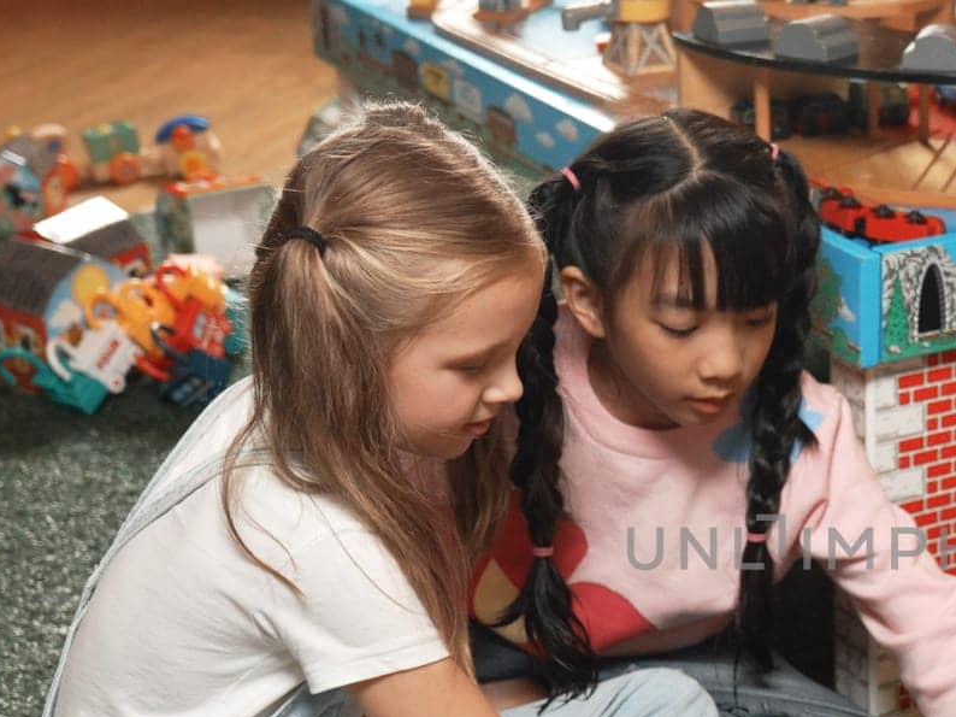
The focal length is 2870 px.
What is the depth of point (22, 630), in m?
2.40
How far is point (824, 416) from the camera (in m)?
2.14
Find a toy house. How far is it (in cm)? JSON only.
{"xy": [39, 317], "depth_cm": 280.2}
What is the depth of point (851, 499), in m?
2.14
